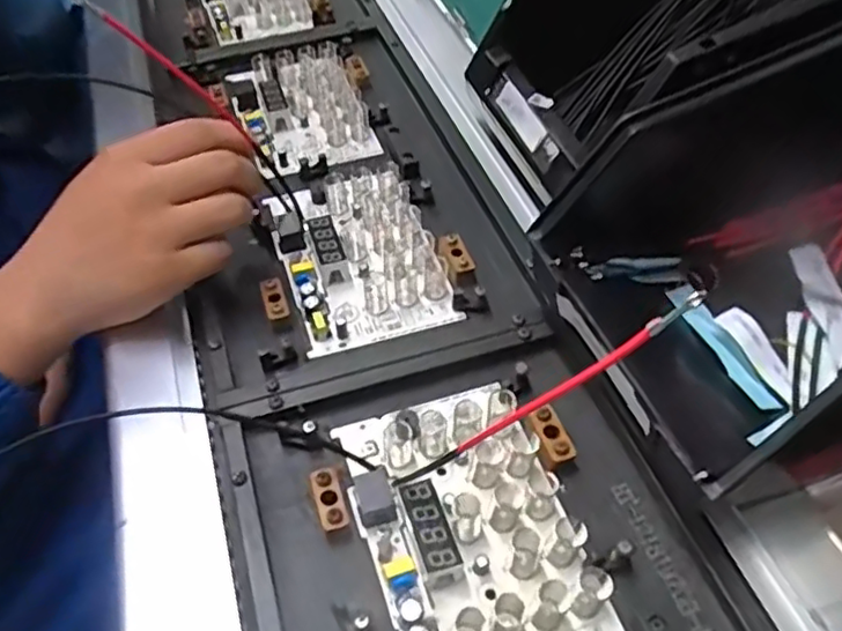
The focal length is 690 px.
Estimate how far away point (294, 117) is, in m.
0.51
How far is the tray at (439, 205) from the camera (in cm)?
47.9
